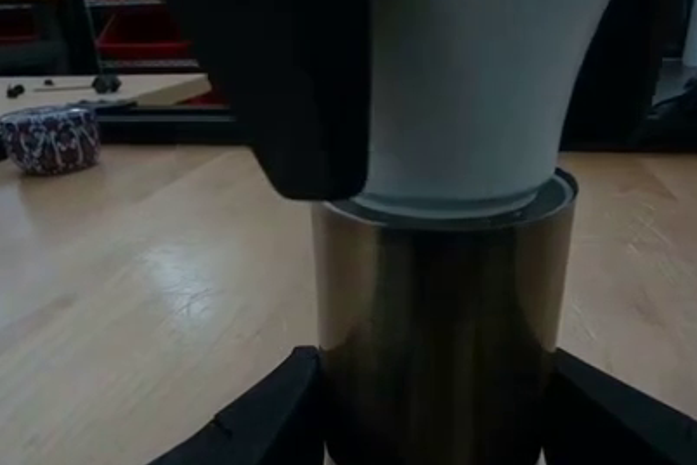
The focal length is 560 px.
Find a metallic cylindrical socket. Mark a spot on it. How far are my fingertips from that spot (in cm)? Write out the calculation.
Where the fingertips would meet: at (430, 372), depth ≈ 11.0 cm
Metallic cylindrical socket: at (437, 288), depth ≈ 7.6 cm
Forward = object depth - fingertip depth = 7.6 - 11.0 = -3.4 cm
Right of the fingertips ≈ -0.2 cm
Down from the fingertips ≈ -1.7 cm
Distance = sqrt(forward^2 + right^2 + down^2) = sqrt((-3.4)^2 + (-0.2)^2 + (-1.7)^2) = 3.8 cm
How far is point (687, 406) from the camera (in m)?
0.150
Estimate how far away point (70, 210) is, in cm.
31.1
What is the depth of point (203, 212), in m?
0.303
